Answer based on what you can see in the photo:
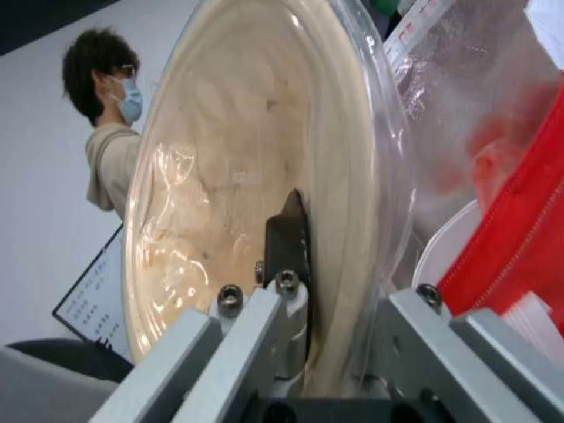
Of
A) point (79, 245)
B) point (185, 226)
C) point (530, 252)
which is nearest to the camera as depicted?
point (530, 252)

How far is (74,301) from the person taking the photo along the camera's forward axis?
203.5 cm

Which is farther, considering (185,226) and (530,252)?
(185,226)

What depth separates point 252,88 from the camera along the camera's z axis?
166 millimetres

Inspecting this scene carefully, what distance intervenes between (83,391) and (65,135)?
220.3 cm

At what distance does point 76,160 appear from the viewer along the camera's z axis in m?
2.596

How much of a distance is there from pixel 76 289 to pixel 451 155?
2.459 m

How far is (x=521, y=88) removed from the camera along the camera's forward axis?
347mm

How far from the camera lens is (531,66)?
0.335 meters

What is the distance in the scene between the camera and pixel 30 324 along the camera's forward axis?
2079 mm

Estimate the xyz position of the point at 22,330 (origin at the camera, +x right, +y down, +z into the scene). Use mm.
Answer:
(-1899, 655, 2048)

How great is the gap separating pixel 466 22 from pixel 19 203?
10.050 feet

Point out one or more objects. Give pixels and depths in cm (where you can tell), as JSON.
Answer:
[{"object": "white-and-red bag", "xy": [517, 235]}, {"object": "tan shallow bowl", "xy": [247, 147], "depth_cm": 18.4}]

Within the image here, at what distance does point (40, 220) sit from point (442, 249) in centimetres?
292.3

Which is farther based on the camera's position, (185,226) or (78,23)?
(78,23)

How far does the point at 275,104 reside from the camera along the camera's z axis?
0.531 feet

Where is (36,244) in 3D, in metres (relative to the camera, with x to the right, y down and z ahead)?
(-1.974, 0.198, 2.248)

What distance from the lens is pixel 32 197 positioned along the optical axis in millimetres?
2342
